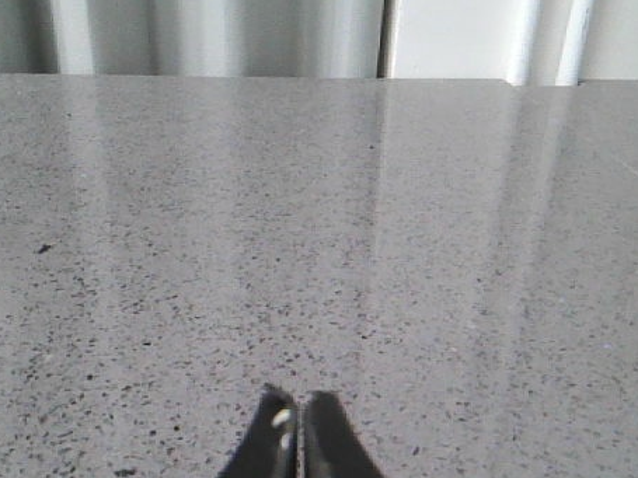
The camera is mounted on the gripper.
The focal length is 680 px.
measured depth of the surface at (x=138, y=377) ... 23.7 centimetres
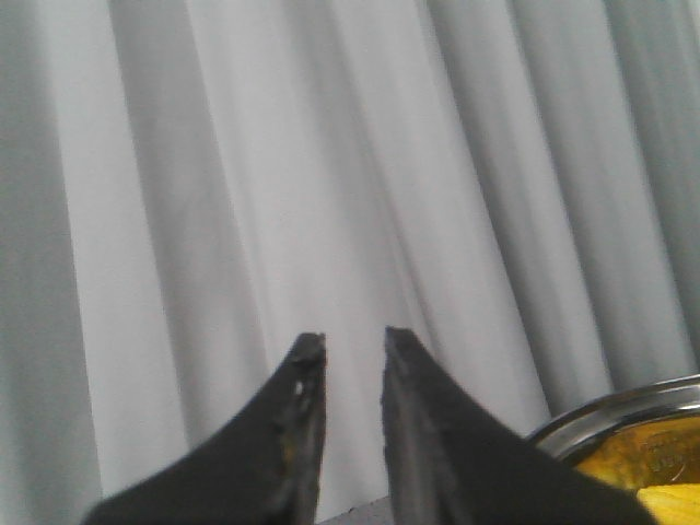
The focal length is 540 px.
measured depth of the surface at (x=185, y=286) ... 59.0 centimetres
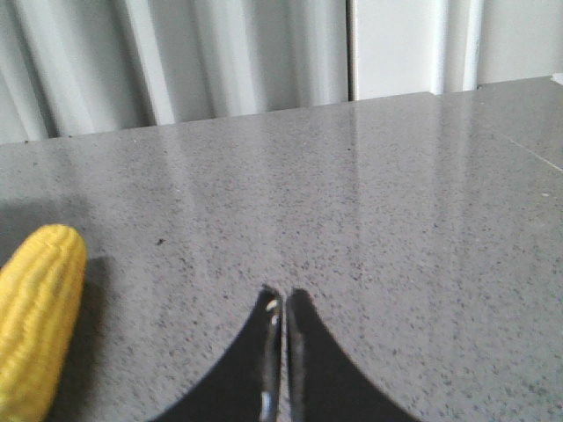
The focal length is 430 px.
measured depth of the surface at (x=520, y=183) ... 36.8 centimetres
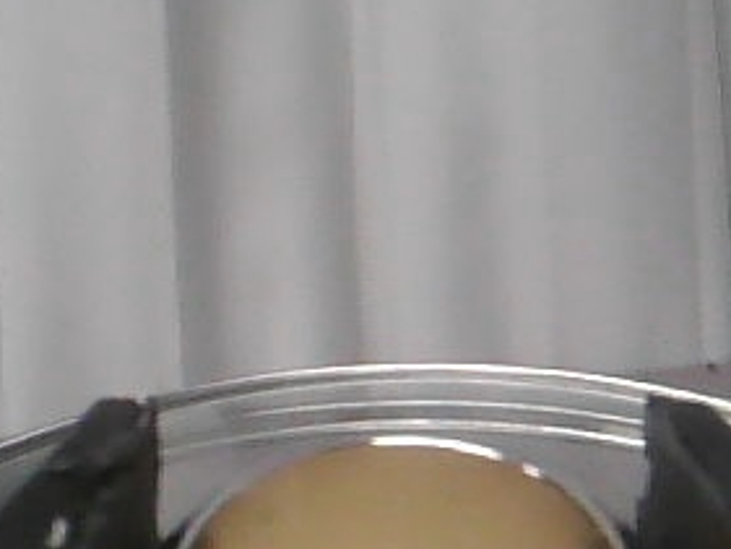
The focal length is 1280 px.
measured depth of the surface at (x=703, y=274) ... 68.9 centimetres
